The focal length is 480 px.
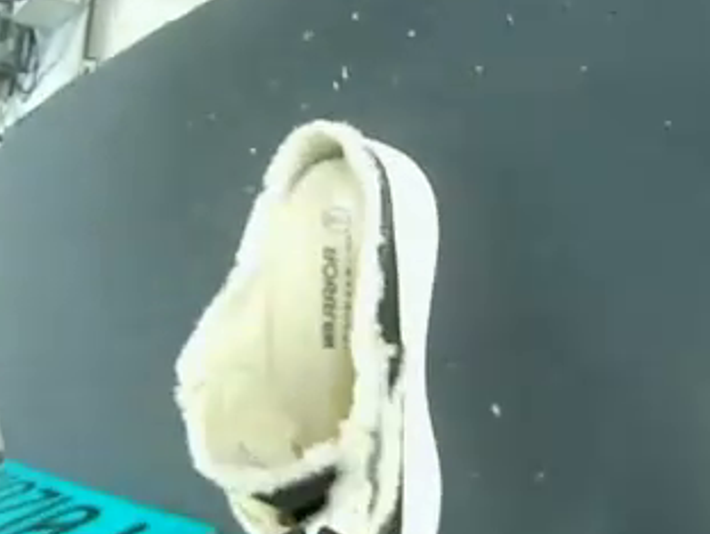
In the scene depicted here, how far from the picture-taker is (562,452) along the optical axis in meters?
0.21

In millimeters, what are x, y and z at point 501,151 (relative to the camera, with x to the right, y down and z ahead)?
(71, -58, 225)

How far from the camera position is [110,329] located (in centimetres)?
35.6

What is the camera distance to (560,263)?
213 millimetres

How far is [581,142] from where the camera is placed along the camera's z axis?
0.683 feet

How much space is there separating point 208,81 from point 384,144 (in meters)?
0.14

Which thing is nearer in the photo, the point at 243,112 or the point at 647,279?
the point at 647,279

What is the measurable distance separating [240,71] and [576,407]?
10.91 inches

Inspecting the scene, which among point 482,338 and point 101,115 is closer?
point 482,338

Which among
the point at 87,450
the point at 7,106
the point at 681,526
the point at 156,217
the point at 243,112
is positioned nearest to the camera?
the point at 681,526

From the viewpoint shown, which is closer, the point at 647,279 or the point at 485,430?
the point at 647,279

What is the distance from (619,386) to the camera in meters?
0.20

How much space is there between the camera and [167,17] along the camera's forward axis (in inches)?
53.40

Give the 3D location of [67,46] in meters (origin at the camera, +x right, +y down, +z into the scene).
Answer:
(-1.059, -0.920, 1.497)

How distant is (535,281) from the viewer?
0.718ft

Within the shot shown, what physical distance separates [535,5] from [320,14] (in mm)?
125

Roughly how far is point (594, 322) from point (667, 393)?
0.05 metres

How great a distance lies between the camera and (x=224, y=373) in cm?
19.1

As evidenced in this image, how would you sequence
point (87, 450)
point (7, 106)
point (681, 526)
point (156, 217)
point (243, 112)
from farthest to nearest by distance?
point (7, 106) → point (87, 450) → point (156, 217) → point (243, 112) → point (681, 526)

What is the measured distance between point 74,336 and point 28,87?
1882mm

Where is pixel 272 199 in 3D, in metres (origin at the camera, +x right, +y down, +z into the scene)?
(-0.038, -0.033, 0.226)

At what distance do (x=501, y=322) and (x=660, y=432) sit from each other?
0.10 metres

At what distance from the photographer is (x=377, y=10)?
9.91 inches
